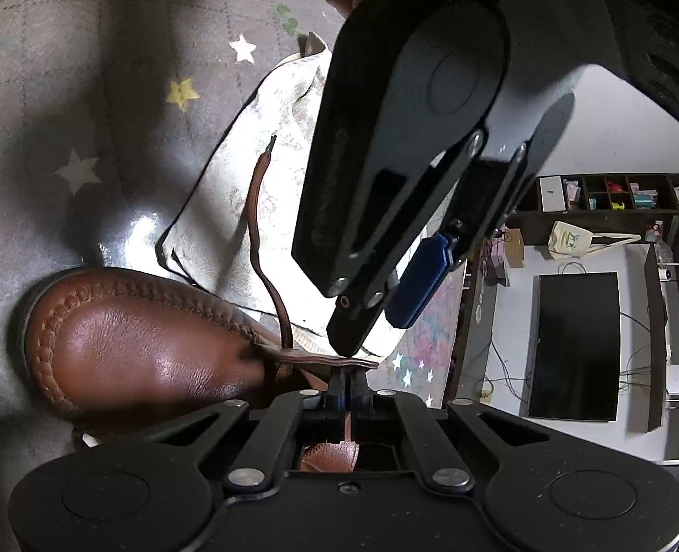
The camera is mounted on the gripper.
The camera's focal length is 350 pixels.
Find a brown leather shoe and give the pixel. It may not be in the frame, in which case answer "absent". (140,349)
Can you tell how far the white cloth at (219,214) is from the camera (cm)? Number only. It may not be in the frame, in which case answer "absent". 19.4
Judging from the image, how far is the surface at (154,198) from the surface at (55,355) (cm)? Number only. 10.1
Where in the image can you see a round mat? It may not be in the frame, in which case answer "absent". absent
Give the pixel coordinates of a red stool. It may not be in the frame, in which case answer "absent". absent
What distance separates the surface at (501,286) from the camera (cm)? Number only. 240.9
